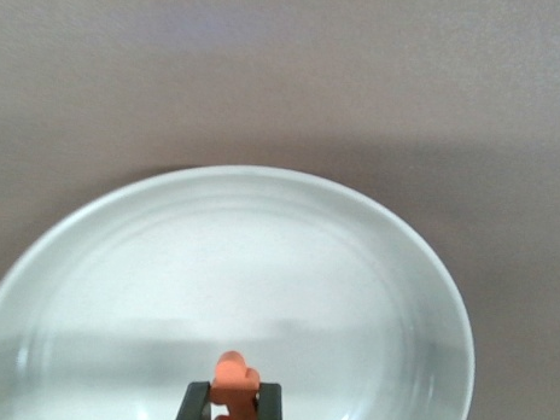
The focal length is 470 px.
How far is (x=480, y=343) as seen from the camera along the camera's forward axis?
21.5 cm

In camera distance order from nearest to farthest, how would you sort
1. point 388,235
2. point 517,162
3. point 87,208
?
point 87,208, point 388,235, point 517,162

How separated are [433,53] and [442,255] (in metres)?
0.081

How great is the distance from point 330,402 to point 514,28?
17.0 cm

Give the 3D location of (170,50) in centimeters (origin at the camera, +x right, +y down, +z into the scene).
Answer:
(-3.8, -5.6, 16.6)

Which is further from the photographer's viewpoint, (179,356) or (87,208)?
(179,356)

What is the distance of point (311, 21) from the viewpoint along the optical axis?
17.0 cm

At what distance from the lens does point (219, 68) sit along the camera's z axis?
0.170 meters

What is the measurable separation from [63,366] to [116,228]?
0.215ft

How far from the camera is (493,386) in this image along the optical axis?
22.2cm

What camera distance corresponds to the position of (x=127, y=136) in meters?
0.171

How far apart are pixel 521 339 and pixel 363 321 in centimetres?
8.1

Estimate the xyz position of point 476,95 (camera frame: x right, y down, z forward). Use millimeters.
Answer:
(76, -44, 185)

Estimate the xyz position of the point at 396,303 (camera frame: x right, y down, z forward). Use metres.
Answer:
(0.048, 0.039, 0.194)

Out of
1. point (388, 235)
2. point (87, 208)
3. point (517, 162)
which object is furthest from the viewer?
point (517, 162)

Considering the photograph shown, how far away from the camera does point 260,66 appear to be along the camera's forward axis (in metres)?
0.171

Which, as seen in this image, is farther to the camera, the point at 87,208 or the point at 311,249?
the point at 311,249

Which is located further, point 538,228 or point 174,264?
point 538,228

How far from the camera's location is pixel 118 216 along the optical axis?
160 mm

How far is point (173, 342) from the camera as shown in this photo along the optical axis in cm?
18.9

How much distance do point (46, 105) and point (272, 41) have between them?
0.083 metres

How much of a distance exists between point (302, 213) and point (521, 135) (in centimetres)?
9.5

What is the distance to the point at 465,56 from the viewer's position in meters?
0.181
